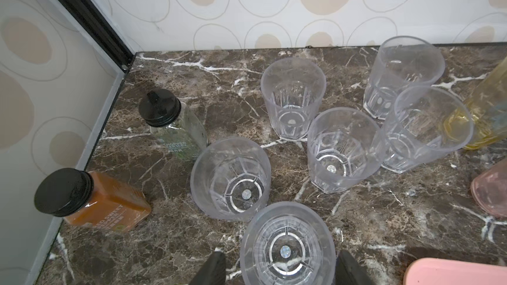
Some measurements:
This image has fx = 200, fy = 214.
Q1. How far does the chopped parsley bottle @ (175, 126) sit from the gripper fingertips, in millimeters?
A1. 205 mm

Q2. Distance of the orange-brown bottle @ (94, 200) from the lens, in millimeters?
A2. 203 mm

Q3. Which direction, left or right, aligns the end effector with the orange-brown bottle @ (94, 200)?
A3. left

